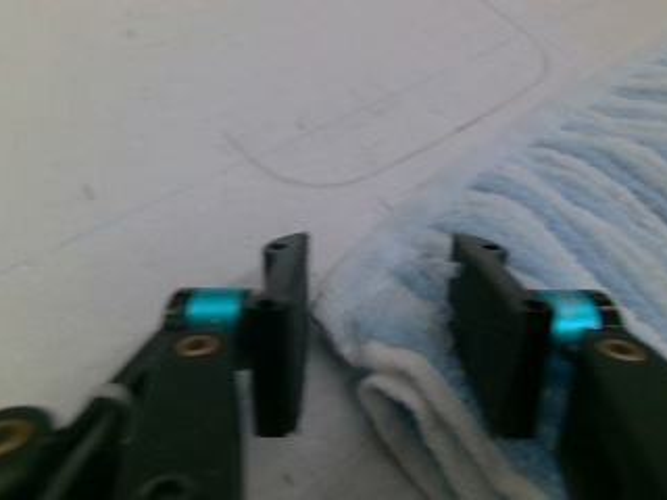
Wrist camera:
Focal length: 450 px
Depth-wise, pixel <276, 151> exceeds pixel <51, 390> by 46 mm.
Measured from the camera, the closer of pixel <188, 230> and pixel <517, 86> is pixel <188, 230>.
Out of pixel <369, 28> and pixel <540, 184>, the one further from the camera is pixel <369, 28>.
Relative to the camera, pixel <171, 363> sits at a depth of 63 mm.
Measured point to point, pixel <188, 230> and pixel <171, 363> are 61 mm apart.
